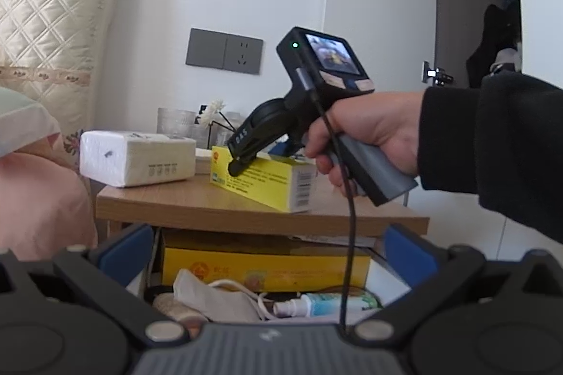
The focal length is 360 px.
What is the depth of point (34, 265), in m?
0.08
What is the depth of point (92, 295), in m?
0.07
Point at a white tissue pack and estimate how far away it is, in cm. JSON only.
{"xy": [113, 158], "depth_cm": 37.3}
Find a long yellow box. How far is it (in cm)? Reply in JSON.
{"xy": [276, 182], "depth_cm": 39.7}
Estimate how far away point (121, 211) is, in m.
0.33
